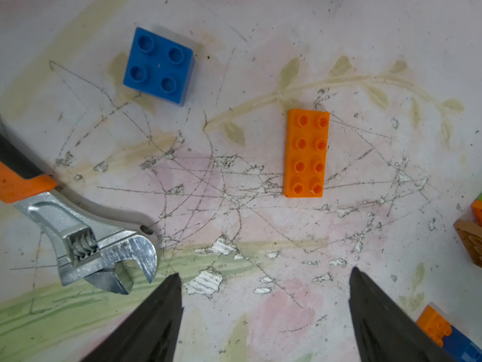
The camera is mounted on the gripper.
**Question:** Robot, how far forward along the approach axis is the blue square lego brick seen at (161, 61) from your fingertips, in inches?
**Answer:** 2.9 inches

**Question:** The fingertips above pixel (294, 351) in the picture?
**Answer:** yes

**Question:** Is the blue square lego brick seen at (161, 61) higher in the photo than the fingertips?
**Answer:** yes

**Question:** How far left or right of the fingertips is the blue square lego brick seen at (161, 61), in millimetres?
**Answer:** 61 millimetres left

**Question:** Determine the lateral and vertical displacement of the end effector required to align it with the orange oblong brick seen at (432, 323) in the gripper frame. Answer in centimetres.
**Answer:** 17.4 centimetres right; 15.4 centimetres down

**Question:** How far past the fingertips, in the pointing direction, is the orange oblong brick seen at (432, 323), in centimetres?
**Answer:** 6.9 centimetres

